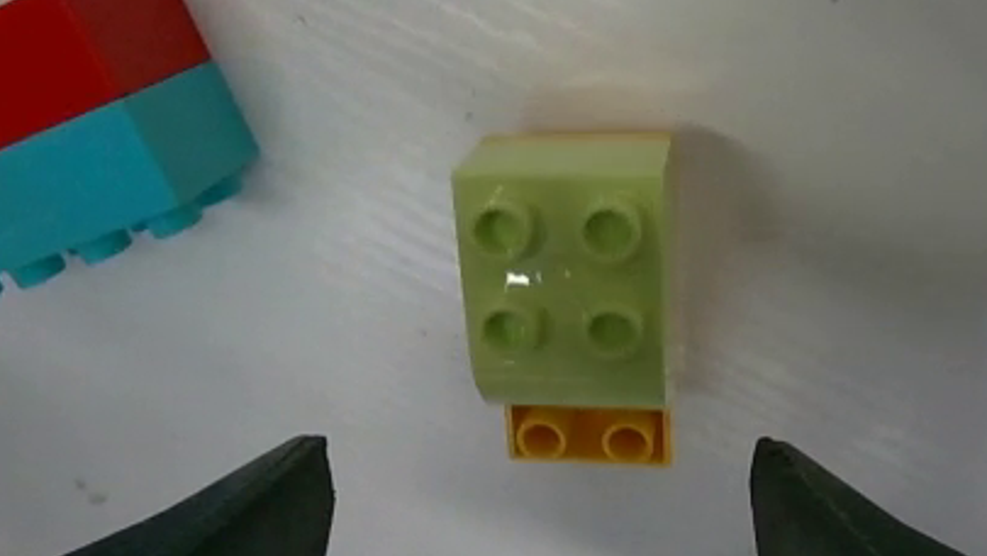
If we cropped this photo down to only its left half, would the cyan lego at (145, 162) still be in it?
yes
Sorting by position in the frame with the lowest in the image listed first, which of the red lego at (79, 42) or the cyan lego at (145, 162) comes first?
the cyan lego
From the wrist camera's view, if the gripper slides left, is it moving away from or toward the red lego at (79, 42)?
toward
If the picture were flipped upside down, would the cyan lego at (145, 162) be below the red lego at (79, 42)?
no
